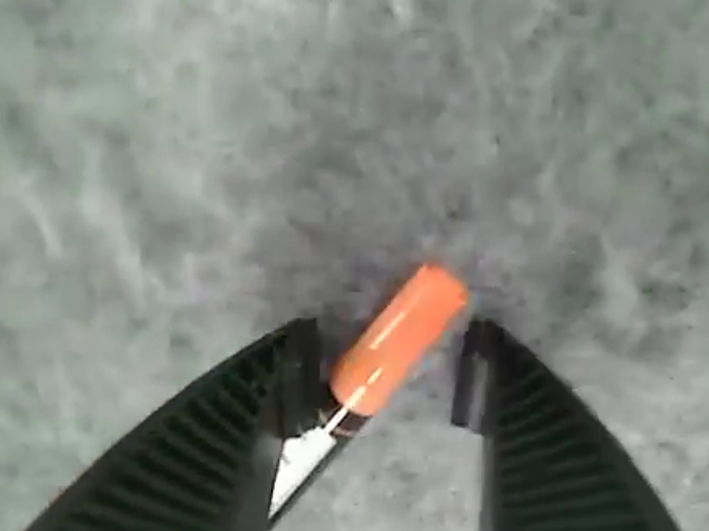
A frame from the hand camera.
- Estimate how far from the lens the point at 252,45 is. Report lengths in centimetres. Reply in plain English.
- The camera is 9.6 centimeters from the point at 252,45.
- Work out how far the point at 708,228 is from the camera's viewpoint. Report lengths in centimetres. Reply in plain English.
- Its depth is about 10.7 centimeters.
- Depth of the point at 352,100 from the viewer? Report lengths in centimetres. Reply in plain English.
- Depth: 9.9 centimeters.
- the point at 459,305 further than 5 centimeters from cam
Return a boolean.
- True
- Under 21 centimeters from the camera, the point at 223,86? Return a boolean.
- True
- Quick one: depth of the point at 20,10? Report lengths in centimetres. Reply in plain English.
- Estimated at 9.4 centimeters.
